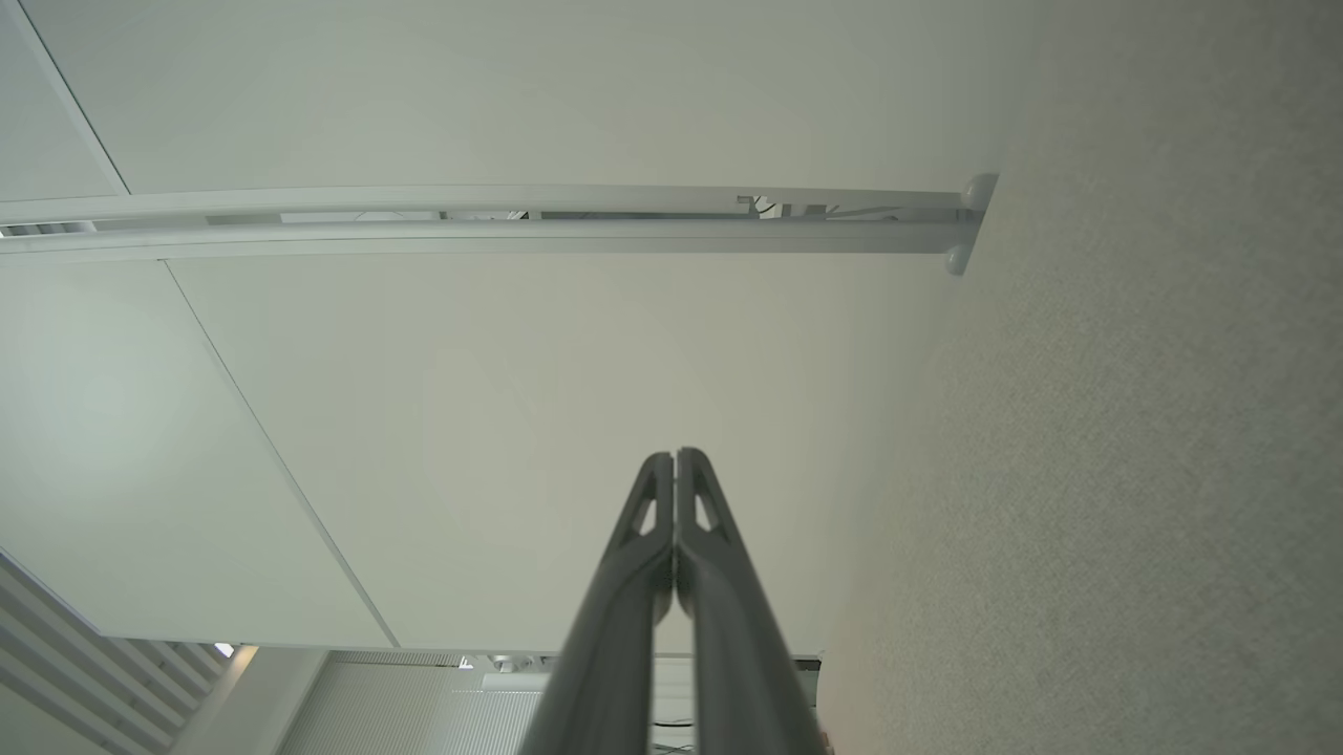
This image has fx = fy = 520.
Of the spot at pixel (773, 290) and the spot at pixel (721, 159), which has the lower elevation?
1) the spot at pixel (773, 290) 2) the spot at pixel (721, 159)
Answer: 1) the spot at pixel (773, 290)
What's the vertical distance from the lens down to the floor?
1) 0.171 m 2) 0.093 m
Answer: 1) 0.171 m
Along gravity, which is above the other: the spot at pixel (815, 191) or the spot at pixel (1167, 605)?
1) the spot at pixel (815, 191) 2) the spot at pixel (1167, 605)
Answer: 1) the spot at pixel (815, 191)
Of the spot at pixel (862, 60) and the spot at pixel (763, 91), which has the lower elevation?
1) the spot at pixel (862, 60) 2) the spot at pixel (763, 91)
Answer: 1) the spot at pixel (862, 60)
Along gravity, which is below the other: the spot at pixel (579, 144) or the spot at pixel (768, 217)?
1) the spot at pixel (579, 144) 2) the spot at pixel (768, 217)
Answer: 2) the spot at pixel (768, 217)
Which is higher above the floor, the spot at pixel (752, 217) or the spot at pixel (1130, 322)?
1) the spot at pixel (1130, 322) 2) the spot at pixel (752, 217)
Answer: 2) the spot at pixel (752, 217)
